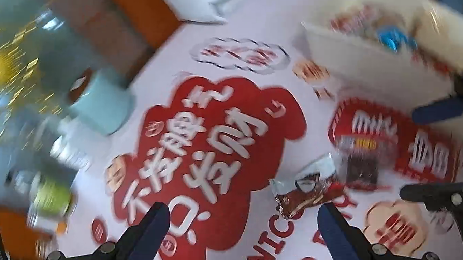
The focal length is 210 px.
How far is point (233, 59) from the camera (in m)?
0.375
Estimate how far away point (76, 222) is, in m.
0.349
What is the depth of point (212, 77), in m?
0.372
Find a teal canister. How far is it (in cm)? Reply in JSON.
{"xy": [101, 103], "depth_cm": 34.9}
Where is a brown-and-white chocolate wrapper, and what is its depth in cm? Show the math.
Position in the image: (315, 185)
Opposite edges: (276, 202), (337, 174)
Size in pixels = sqrt((337 - 276)^2 + (202 - 174)^2) = 67 px
Actual size ≈ 8.1 cm
Depth = focal length * actual size / size in pixels = 210 * 8.1 / 67 = 25.4 cm
